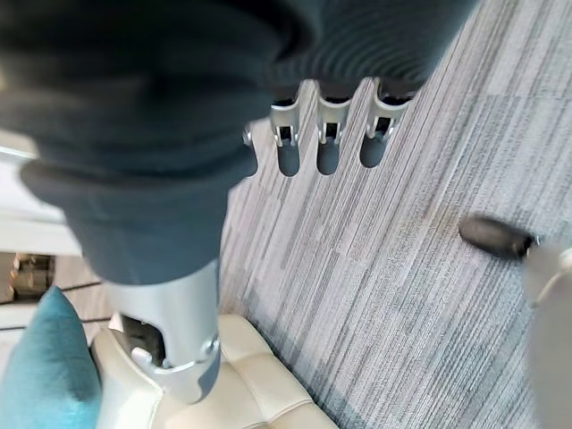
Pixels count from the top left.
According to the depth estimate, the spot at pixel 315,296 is 78.7 centimeters from the camera.
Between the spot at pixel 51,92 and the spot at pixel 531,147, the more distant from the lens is the spot at pixel 531,147.
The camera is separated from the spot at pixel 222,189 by 5.9 centimeters.
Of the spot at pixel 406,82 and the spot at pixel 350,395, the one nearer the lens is the spot at pixel 406,82.
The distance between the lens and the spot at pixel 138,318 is 5.9 centimeters.
